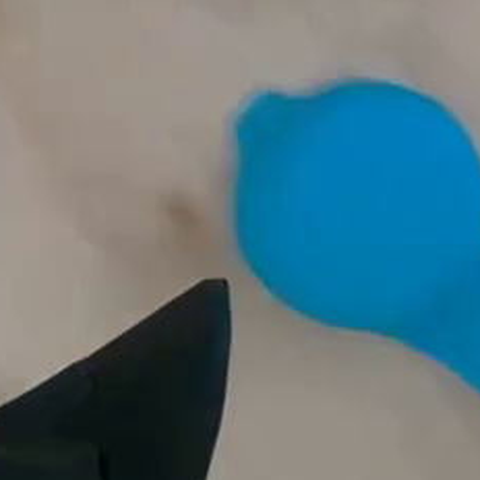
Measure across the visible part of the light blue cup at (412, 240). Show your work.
Physical size ~ 5.4 cm
Edge pixels: (365, 329), (468, 135)
Size in the image = sqrt((468 - 365)**2 + (329 - 135)**2) = 220 px
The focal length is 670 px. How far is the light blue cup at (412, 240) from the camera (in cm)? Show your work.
Depth = focal length * physical size / size in the image = 670 * 5.4 / 220 = 16.4 cm
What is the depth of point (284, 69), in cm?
19.9
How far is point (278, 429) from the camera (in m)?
0.199
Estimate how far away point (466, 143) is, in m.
0.166
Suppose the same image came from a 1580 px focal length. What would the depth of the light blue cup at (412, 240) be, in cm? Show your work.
Depth = focal length * physical size / size in the image = 1580 * 5.4 / 220 = 38.8 cm
